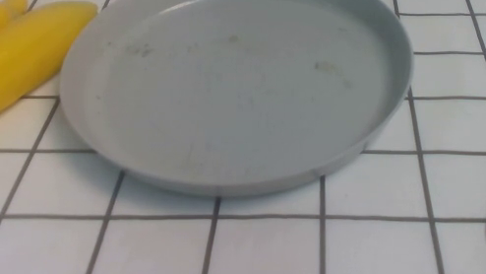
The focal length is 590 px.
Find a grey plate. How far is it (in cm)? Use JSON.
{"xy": [237, 88], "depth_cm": 34.7}
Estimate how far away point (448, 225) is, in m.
0.280
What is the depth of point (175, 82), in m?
0.351
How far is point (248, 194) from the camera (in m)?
0.280
